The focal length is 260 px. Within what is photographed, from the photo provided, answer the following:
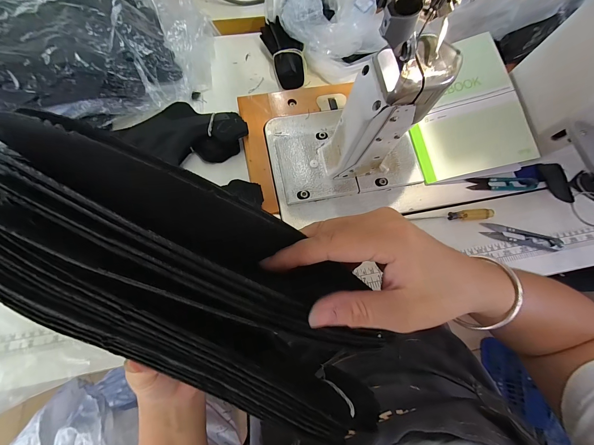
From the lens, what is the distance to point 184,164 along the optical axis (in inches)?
15.18

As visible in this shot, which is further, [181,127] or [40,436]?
[40,436]

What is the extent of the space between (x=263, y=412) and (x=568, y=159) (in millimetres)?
505

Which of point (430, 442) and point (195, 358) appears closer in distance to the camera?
point (195, 358)

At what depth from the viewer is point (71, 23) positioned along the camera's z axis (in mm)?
351

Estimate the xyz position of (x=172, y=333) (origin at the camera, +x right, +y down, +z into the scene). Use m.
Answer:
(-0.061, 0.055, 0.131)

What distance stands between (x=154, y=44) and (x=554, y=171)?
62.2cm

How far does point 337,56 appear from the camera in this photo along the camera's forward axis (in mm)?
422

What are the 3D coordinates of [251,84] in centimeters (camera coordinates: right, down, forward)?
(-7.8, -23.5, 45.1)

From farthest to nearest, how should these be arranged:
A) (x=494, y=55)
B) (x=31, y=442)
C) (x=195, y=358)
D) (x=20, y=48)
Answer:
(x=31, y=442)
(x=494, y=55)
(x=20, y=48)
(x=195, y=358)

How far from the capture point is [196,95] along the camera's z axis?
0.433 m

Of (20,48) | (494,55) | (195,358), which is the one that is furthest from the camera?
(494,55)

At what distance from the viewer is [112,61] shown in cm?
35.4

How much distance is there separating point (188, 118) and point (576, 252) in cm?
56.4

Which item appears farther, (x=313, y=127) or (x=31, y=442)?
(x=31, y=442)

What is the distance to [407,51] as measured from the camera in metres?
0.197

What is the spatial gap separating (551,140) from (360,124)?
28.9 cm

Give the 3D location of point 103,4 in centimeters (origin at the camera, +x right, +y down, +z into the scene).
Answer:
(-27.9, -31.6, 38.3)

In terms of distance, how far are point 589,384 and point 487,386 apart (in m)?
0.262

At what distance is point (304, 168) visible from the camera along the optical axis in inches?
14.50

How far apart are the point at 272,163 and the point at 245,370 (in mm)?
288

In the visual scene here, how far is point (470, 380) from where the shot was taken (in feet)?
1.374

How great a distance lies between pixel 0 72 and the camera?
0.315m
